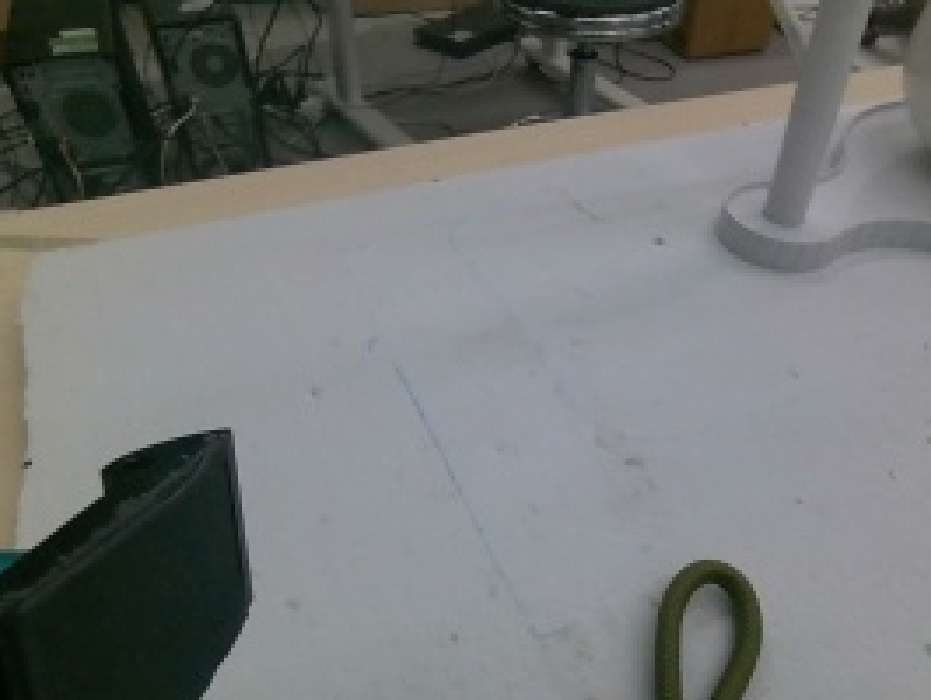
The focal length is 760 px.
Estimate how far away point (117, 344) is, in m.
0.298
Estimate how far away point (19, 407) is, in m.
0.293
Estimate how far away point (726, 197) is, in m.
0.398
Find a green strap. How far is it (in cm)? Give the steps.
Pixel: (708, 572)
Edge pixels: (656, 666), (754, 666)
Size in pixels = 754 - 656 = 98 px
True size ~ 2.7 cm
Depth = focal length * true size / size in pixels = 760 * 2.7 / 98 = 20.9 cm
